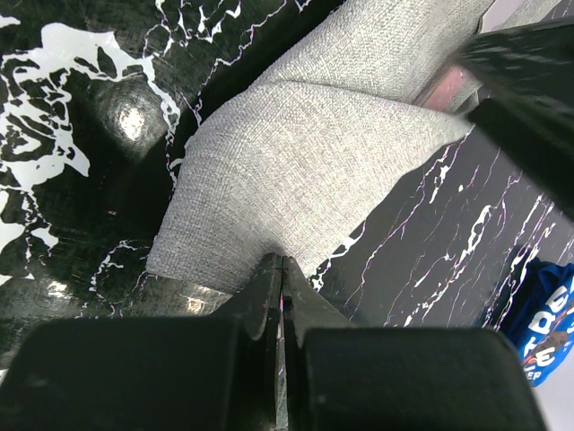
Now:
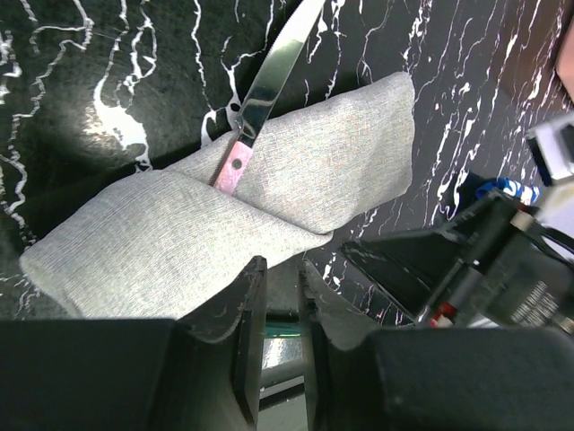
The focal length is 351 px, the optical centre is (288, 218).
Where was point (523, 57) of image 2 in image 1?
out of view
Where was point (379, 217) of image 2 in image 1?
[464, 276]
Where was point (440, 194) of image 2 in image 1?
[513, 266]
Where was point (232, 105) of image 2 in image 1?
hidden
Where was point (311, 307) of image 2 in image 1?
on the gripper
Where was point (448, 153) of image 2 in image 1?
[531, 225]
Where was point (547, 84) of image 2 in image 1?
out of view
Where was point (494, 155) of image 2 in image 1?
[561, 239]
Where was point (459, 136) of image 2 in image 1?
[544, 210]
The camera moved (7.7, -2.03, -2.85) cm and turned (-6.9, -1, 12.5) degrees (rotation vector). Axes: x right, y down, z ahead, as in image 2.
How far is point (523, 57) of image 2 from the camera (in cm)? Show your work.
Match in image 1: out of view, so can't triangulate
Depth by eye ≈ 43.0 cm
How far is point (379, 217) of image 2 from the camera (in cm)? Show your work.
Match in image 1: (464, 276)
Lens distortion: small
Without the rotation = (464, 276) rotated by (6.9, 1, -12.5) degrees = (474, 194)
Parallax in x = 474 - 379 = 95 px
Pixels from centre = 474 - 288 = 186 px
Depth = (focal length × move right - pixels from centre × move ahead) / parallax = (351 × 7.7 - 186 × (-2.85)) / 95 = (2702.7 - (-530.1)) / 95 = 3232.8 / 95 = 34.0 cm
